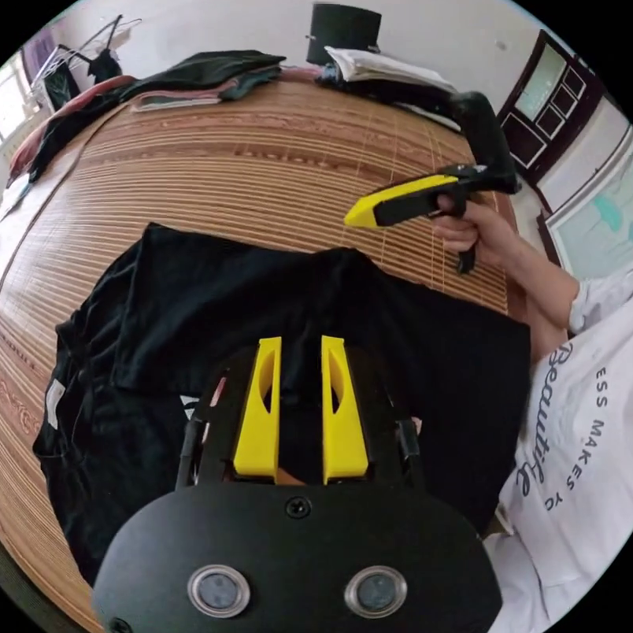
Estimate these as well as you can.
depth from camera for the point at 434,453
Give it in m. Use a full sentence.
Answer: The depth of the point at 434,453 is 0.235 metres.
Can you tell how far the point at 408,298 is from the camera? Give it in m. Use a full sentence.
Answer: From the viewpoint of this photo, the point at 408,298 is 0.304 metres away.
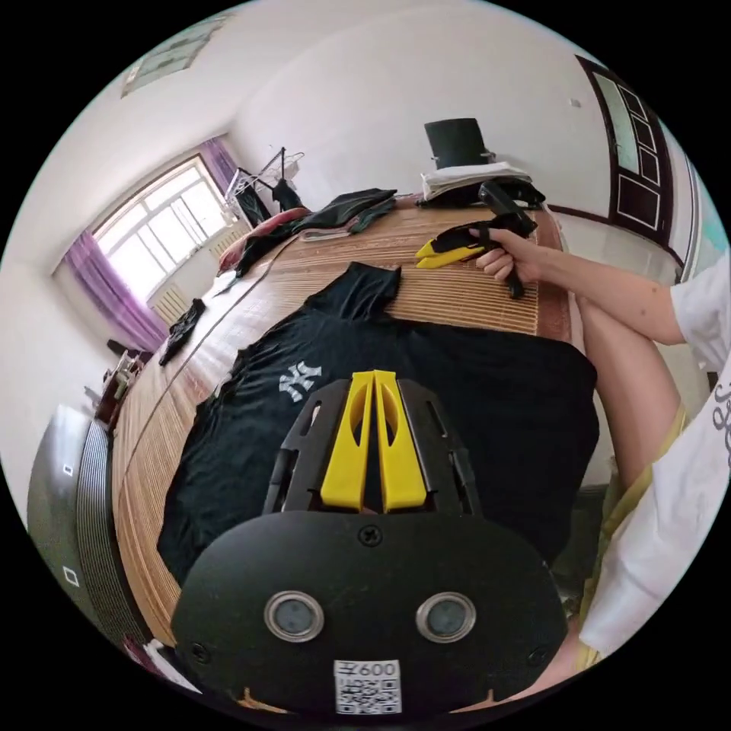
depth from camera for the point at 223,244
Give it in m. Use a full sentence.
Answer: The depth of the point at 223,244 is 3.301 metres.
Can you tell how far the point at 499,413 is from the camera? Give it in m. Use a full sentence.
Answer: From the viewpoint of this photo, the point at 499,413 is 0.282 metres away.
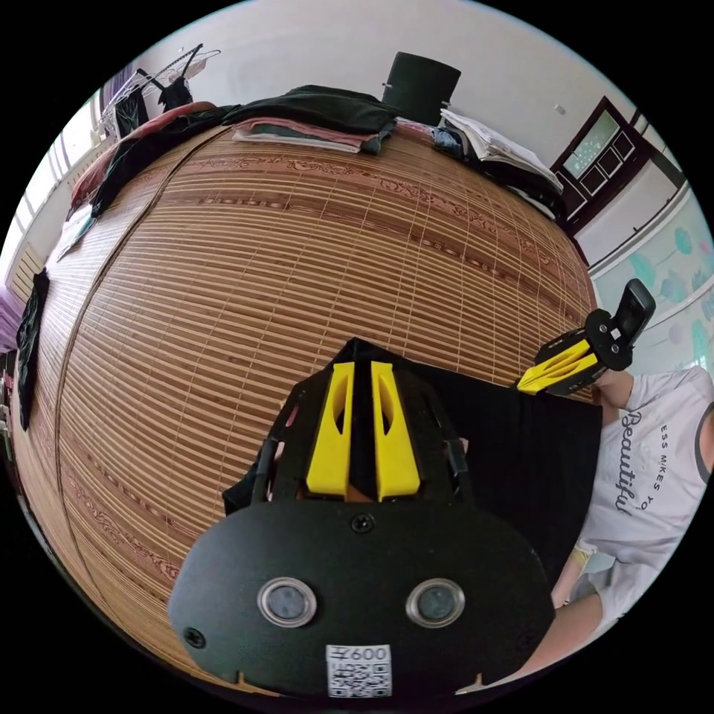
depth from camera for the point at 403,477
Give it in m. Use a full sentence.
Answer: The depth of the point at 403,477 is 0.066 metres.
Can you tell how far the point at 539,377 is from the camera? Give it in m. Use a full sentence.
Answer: From the viewpoint of this photo, the point at 539,377 is 0.284 metres away.
